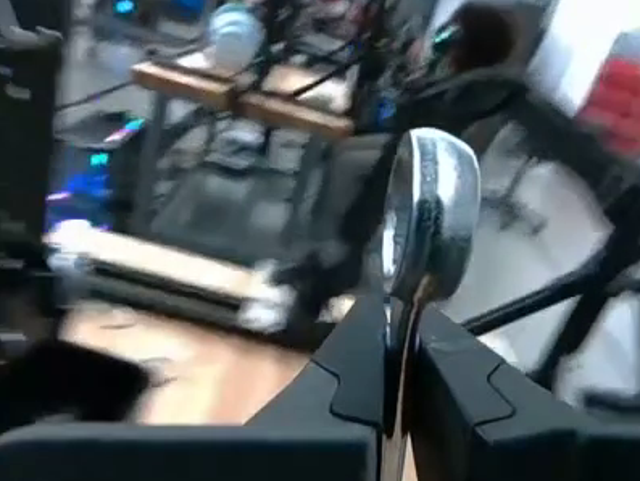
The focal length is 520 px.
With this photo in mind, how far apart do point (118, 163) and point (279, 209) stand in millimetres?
1118

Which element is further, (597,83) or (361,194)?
(597,83)

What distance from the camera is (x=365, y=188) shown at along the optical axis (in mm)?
638

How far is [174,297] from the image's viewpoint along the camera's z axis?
0.760m

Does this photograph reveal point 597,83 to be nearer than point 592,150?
No

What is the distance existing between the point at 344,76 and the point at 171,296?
1800mm

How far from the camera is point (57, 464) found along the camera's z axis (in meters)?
0.037

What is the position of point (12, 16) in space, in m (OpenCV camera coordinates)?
(-0.144, -0.105, 0.248)

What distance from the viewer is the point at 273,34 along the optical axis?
87.17 inches

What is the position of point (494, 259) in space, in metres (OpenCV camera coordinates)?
(1.153, 0.122, 3.396)

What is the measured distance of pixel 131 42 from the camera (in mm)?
4802

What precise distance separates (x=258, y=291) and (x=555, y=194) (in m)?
4.899

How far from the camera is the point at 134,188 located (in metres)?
2.230

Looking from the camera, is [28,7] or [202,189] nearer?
[28,7]

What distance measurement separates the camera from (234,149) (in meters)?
3.419

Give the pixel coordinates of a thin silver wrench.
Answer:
[424, 226]

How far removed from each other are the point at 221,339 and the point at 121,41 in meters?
4.834

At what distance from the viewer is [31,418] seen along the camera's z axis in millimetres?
345
